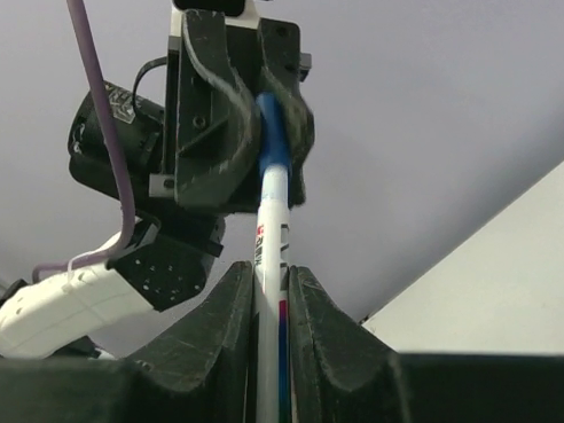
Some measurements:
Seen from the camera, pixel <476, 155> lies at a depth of 74 cm.
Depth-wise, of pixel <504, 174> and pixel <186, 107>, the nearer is pixel <186, 107>.
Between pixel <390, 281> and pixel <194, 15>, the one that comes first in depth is pixel <194, 15>.
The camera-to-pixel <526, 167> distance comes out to 76 cm.
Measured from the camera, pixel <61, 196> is 70 cm away.
